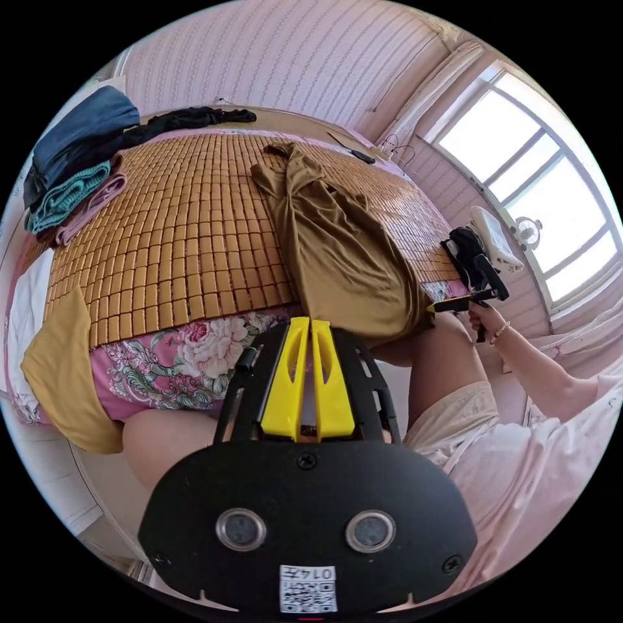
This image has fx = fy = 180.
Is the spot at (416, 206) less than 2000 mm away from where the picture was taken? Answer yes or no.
Yes
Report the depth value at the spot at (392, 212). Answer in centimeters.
57.6 cm
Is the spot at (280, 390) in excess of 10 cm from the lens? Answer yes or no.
No
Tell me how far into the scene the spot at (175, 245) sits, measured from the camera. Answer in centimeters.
23.4 cm
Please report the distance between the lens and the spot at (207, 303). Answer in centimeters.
22.9 cm
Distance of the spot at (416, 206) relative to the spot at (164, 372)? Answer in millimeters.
1125 mm
